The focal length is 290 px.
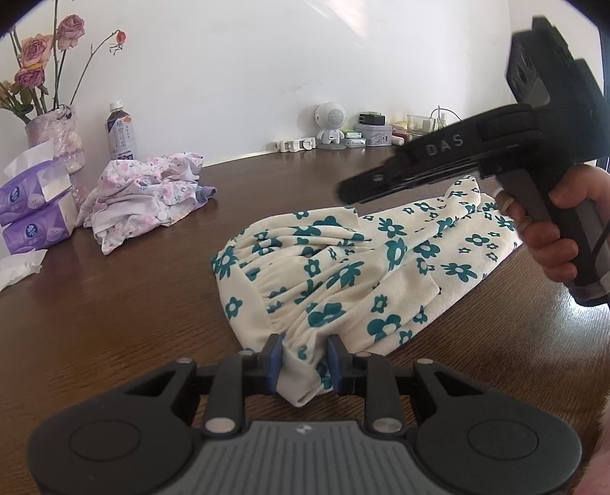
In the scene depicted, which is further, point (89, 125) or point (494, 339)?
point (89, 125)

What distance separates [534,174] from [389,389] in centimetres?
14.5

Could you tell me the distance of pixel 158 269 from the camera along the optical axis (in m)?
0.269

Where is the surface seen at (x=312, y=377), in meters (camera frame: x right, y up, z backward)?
(0.004, -0.054, -0.142)

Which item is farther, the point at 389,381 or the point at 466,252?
the point at 466,252

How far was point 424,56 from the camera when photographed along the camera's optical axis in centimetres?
73.2

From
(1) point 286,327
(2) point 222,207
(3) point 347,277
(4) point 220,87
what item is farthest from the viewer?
(4) point 220,87

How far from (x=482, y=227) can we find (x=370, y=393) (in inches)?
12.03

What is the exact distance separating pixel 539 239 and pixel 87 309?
37.6 centimetres

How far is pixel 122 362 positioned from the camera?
171mm

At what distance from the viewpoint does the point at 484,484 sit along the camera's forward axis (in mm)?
35

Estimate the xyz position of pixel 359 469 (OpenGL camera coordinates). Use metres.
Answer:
(0.011, -0.037, -0.044)

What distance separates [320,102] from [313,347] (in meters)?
0.760

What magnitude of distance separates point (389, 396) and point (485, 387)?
0.031 meters

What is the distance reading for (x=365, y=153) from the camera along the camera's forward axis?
2.209ft

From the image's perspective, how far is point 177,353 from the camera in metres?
0.181

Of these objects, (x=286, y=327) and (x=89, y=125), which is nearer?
(x=286, y=327)

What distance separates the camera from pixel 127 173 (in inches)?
13.87

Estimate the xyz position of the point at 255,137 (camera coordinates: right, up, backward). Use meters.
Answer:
(-0.128, 0.360, -0.669)

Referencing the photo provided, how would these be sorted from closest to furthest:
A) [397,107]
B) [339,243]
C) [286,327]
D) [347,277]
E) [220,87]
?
[286,327], [347,277], [339,243], [220,87], [397,107]

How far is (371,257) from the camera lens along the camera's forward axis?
202mm

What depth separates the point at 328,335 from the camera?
0.156 m

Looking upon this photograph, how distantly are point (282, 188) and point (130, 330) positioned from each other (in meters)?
0.329
